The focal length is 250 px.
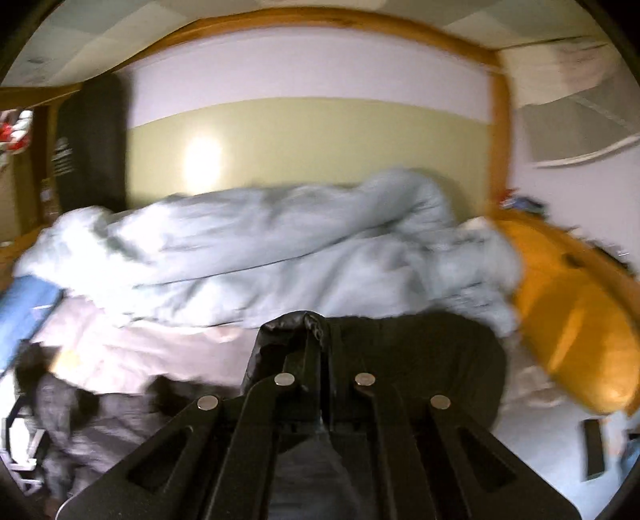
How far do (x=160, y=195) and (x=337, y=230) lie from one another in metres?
0.723

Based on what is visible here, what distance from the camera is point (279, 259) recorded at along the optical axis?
55.0 centimetres

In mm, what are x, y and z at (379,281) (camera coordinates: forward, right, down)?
(521, 132, 30)

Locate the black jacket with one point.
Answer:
(420,360)

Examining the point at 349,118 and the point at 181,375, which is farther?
the point at 349,118

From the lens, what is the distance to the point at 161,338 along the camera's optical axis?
48.2cm

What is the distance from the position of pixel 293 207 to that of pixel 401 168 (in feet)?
1.260

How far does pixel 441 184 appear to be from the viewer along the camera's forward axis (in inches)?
33.29

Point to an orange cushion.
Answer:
(568, 316)

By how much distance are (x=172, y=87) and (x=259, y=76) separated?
34.4 centimetres

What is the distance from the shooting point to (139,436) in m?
0.244

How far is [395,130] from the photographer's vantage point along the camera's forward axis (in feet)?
2.467

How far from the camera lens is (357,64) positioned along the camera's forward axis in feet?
2.088

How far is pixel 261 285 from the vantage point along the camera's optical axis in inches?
20.57

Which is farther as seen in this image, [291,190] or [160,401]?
[291,190]

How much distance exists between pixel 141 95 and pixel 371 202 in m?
0.981

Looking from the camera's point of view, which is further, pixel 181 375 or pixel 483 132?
pixel 483 132

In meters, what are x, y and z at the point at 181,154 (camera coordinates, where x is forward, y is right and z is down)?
(0.736, -0.507, -0.416)

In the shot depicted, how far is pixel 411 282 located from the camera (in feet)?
1.807
